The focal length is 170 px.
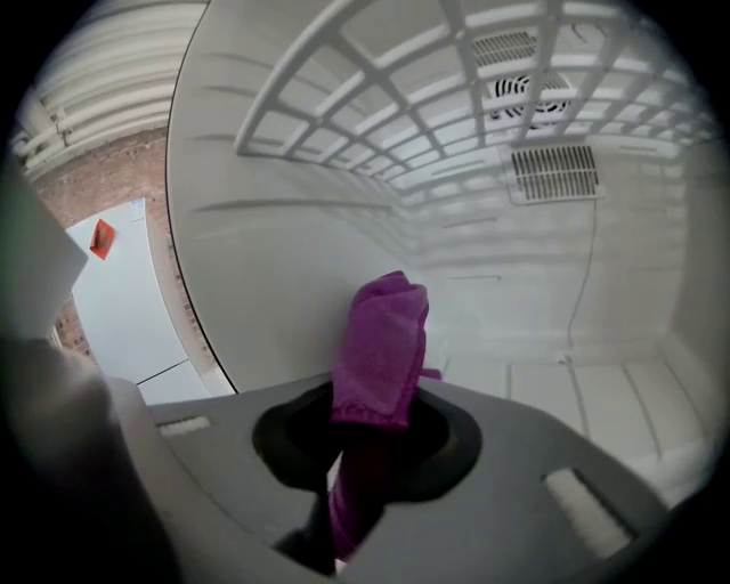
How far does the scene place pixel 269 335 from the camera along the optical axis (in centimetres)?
8.2

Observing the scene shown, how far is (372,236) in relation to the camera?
15.2cm

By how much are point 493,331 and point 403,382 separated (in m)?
0.167

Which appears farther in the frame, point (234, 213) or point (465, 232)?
point (465, 232)

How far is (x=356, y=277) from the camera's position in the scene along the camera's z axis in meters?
0.134

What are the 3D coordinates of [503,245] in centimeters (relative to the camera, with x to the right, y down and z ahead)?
(13.6, -4.4, 14.5)

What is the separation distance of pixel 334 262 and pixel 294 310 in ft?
0.142

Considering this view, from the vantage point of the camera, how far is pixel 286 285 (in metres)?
0.091

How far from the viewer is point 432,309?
0.213 metres

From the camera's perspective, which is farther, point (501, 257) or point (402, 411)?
point (501, 257)

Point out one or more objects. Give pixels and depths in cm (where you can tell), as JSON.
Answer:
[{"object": "cloth", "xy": [381, 342], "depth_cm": 8.3}, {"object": "wire shelf", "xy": [376, 104]}]

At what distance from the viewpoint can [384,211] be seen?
168mm

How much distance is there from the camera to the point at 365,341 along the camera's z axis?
0.085 meters

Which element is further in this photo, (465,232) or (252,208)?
(465,232)

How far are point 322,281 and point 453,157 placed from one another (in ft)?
0.584

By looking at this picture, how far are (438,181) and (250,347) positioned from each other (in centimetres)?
21.5

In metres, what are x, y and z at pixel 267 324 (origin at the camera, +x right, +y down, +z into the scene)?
(-0.053, 0.018, 0.081)

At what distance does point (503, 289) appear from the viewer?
15.7 cm
